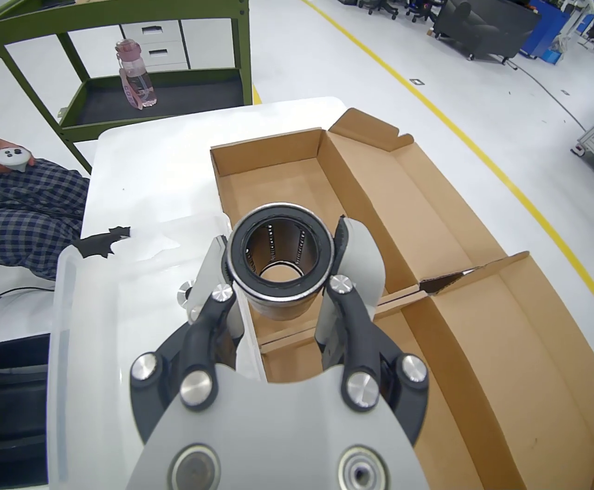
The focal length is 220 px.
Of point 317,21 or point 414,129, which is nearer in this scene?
point 414,129

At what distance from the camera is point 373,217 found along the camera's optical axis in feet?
1.066

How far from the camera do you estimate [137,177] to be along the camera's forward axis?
1.370 ft

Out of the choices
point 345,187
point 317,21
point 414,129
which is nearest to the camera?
point 345,187

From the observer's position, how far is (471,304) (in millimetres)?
278

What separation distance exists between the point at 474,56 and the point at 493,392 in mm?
3533

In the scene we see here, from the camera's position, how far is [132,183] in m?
0.410

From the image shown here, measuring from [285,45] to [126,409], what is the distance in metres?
2.744

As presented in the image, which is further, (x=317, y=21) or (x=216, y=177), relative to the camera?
(x=317, y=21)

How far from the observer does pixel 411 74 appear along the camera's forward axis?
76.06 inches

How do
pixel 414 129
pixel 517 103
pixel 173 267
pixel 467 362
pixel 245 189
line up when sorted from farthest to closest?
pixel 517 103 > pixel 414 129 > pixel 245 189 > pixel 173 267 > pixel 467 362

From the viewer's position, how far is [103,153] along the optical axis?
1.461 feet

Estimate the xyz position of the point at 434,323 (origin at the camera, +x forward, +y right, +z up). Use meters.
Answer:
(0.262, 0.176, -0.107)

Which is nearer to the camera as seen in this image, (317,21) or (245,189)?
(245,189)

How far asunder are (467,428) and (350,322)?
0.317 meters

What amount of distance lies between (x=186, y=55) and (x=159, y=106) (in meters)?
1.069

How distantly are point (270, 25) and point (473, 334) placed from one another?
10.588 feet

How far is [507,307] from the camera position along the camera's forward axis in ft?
1.004

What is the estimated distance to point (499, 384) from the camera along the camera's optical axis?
0.222 meters

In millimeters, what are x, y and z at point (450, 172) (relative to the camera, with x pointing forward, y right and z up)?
(1314, 987, 388)

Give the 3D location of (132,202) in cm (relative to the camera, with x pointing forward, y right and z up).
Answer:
(39.0, -28.5, 6.1)

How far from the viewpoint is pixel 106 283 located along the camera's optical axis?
0.310 m

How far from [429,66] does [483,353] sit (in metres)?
2.799
